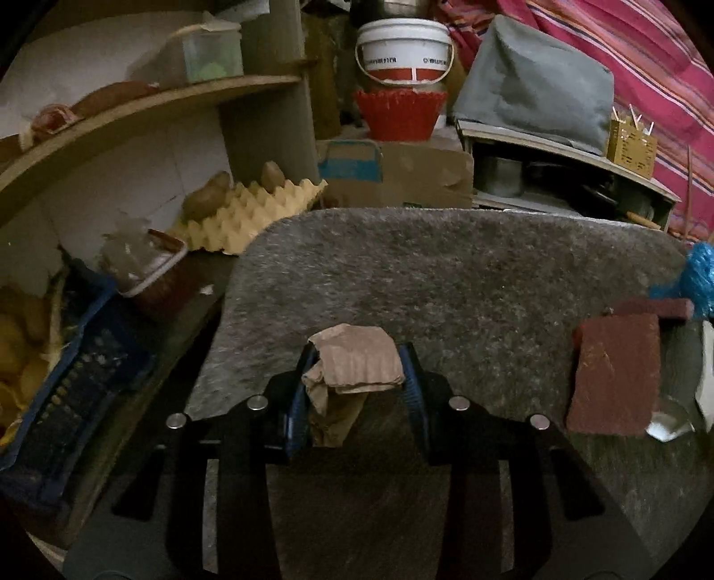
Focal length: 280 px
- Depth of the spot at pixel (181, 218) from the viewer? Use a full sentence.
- Along the camera's viewing axis, the spot at pixel (181, 218) is 52 centimeters out.
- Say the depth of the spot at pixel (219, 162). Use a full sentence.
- The spot at pixel (219, 162) lies at roughly 61 centimeters from the camera.
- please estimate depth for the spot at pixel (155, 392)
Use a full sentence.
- From the viewpoint of this photo, the spot at pixel (155, 392) is 26 centimeters away.
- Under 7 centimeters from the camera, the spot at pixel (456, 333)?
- no
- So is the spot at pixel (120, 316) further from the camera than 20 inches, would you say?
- no
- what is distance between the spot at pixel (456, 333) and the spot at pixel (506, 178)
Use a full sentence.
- In the real scene, the spot at pixel (456, 333) and the spot at pixel (506, 178) are separated by 70 centimeters, point to point.
